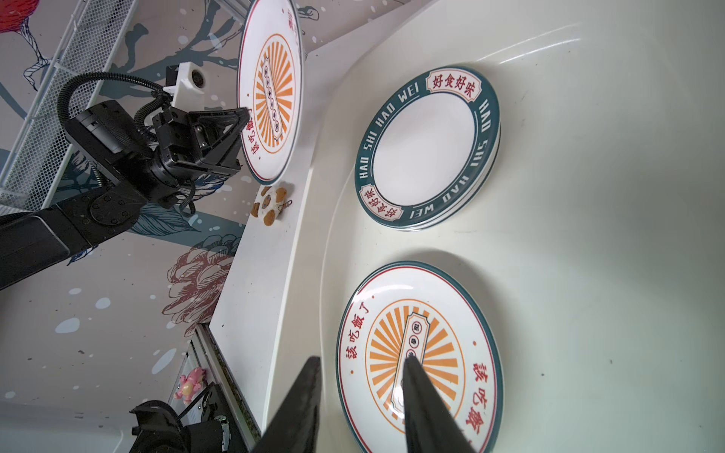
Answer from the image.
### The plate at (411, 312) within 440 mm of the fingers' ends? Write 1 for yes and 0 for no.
1

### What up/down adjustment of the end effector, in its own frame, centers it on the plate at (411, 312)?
down: 112 mm

